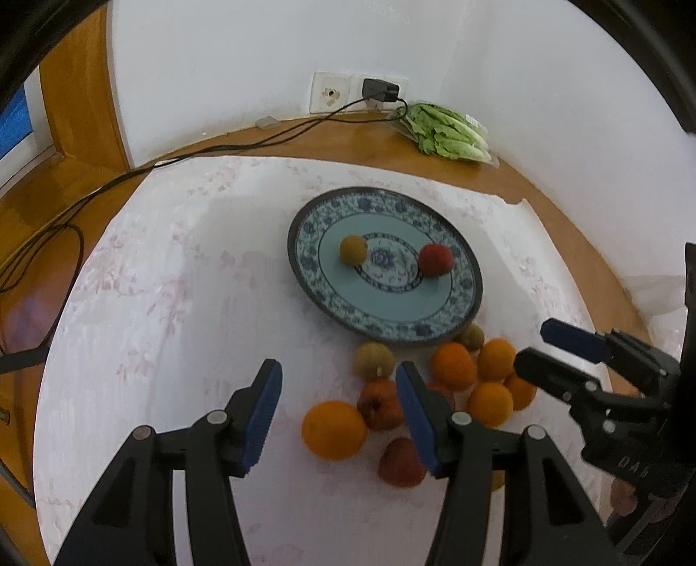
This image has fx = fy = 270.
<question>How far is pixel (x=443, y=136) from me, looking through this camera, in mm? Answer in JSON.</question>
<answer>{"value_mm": 403}</answer>
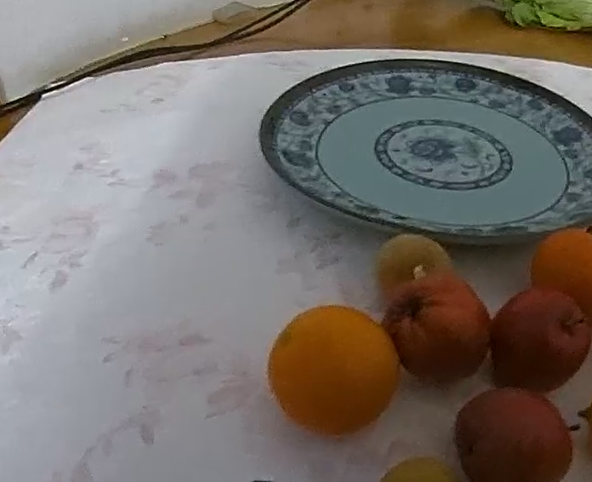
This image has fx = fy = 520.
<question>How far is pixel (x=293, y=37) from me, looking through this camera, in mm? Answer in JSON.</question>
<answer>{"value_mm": 439}</answer>
